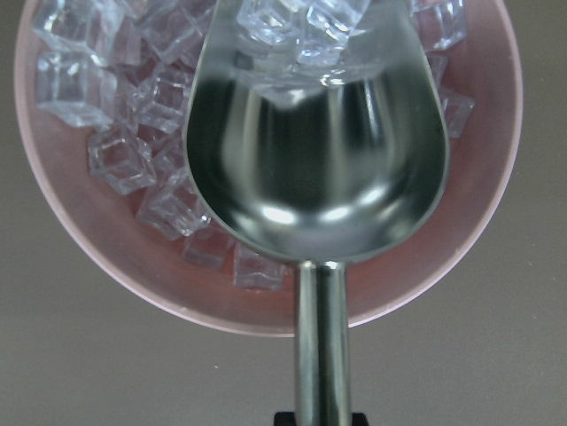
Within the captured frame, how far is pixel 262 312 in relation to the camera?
181mm

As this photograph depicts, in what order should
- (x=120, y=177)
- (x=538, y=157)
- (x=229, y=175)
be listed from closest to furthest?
1. (x=229, y=175)
2. (x=120, y=177)
3. (x=538, y=157)

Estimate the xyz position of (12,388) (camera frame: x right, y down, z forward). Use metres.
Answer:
(-0.148, 0.096, 0.222)

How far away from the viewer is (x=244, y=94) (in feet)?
0.621

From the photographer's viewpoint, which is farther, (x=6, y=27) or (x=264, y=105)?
(x=6, y=27)

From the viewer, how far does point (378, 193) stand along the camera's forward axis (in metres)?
0.169

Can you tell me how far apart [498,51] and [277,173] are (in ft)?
0.421

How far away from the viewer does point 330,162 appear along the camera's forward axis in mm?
177

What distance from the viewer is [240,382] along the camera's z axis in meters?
0.241

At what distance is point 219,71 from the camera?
18.6 centimetres

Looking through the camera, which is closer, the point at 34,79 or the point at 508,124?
the point at 34,79

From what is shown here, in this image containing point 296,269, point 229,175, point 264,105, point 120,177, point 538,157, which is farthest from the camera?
point 538,157

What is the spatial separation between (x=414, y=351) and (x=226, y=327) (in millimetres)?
144

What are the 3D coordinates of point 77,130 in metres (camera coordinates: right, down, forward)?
(-0.102, -0.040, 0.201)

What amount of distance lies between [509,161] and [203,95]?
0.149 m

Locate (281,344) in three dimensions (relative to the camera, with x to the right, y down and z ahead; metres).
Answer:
(-0.002, 0.080, 0.246)

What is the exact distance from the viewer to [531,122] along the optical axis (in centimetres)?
28.3

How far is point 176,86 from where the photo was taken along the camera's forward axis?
0.722 feet

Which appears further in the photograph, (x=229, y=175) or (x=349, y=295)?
(x=349, y=295)

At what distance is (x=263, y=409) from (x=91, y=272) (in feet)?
0.419

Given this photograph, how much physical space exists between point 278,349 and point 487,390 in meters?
0.140

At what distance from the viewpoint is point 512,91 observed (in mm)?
200

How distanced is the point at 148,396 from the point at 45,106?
16.2 cm
